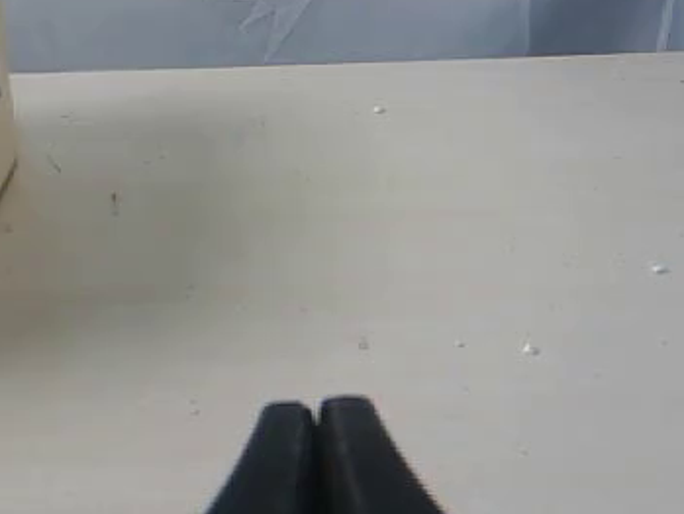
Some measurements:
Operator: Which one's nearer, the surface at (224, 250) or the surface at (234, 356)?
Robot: I'd say the surface at (234, 356).
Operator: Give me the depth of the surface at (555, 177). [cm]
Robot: Around 56.0 cm.
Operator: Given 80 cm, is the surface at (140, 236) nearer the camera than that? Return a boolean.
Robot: True
